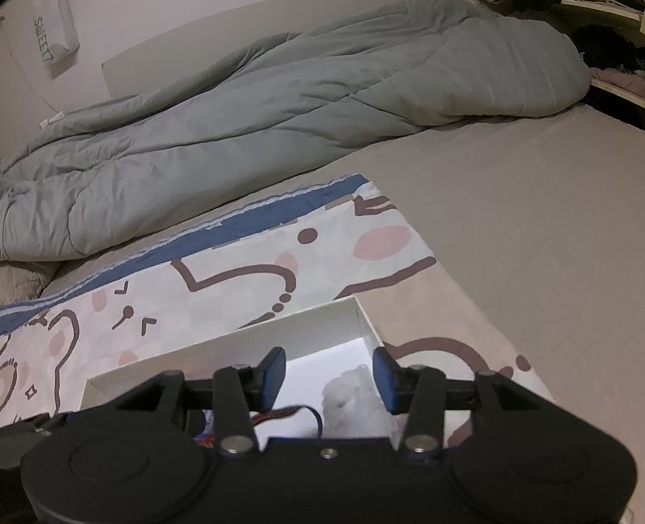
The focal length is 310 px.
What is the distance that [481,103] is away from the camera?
0.562 metres

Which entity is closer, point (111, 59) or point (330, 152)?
point (330, 152)

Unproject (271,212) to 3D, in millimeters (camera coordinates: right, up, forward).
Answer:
(-74, 71, 449)

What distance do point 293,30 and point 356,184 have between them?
0.752 m

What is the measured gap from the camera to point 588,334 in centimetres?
21.1

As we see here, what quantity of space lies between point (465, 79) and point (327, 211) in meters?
0.473

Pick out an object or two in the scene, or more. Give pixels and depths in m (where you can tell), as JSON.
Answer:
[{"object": "red-and-black wire", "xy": [285, 411]}, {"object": "white cotton wad", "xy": [353, 399], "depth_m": 0.220}]

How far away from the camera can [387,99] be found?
54.4 cm

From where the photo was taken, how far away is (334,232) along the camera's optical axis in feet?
1.228

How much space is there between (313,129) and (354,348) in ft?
1.397

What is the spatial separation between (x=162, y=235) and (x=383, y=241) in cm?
39.5

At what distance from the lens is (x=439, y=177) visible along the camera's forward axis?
458 millimetres

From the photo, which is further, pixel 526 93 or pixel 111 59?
pixel 111 59

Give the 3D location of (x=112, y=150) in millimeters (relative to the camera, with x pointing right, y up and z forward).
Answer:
(-467, 254, 559)

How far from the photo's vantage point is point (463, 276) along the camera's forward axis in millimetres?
304

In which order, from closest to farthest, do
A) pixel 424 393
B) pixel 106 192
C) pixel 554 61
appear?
pixel 424 393, pixel 106 192, pixel 554 61

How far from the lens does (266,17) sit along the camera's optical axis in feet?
2.571

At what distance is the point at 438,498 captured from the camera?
39 millimetres
